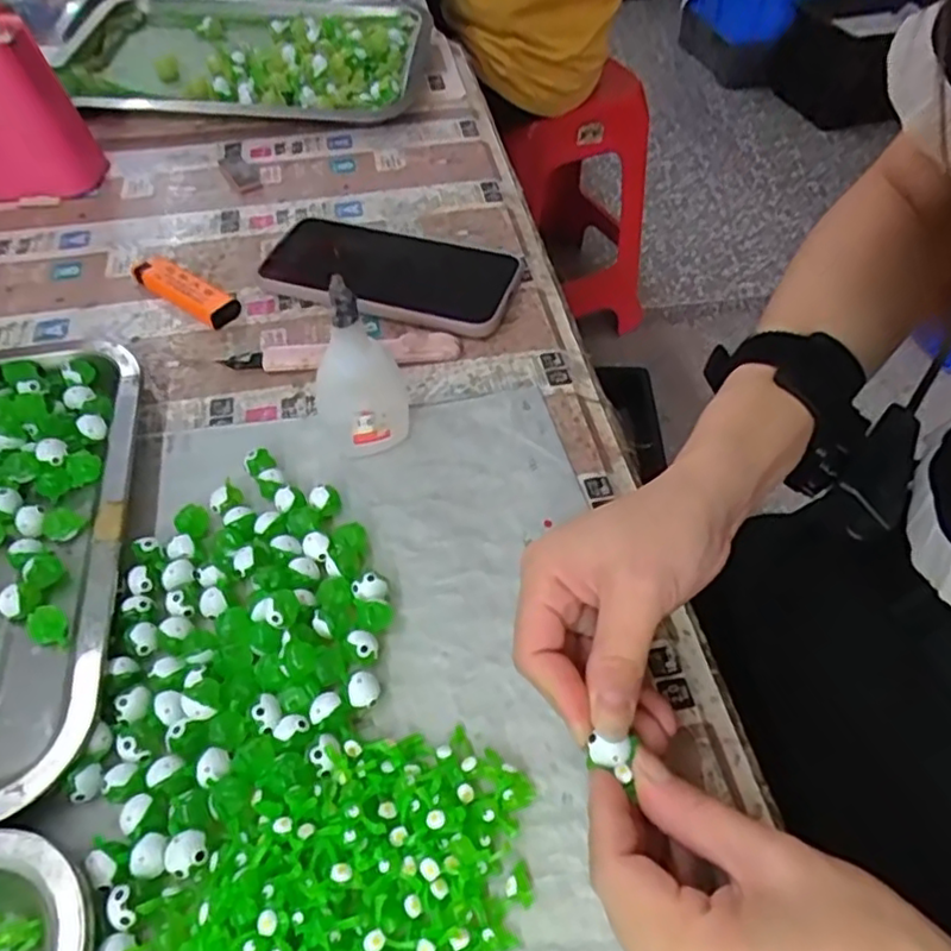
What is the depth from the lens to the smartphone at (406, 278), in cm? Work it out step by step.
Opposite edges: (266, 256), (508, 305)
Actual span across the line of sight ≈ 15.9 cm
Apparent span = √((508 − 266)² + (305 − 256)²) = 247 px
Focal length ≈ 720 px
Distance = focal length × actual span ÷ apparent span = 720 × 15.9 ÷ 247 = 46.3 cm
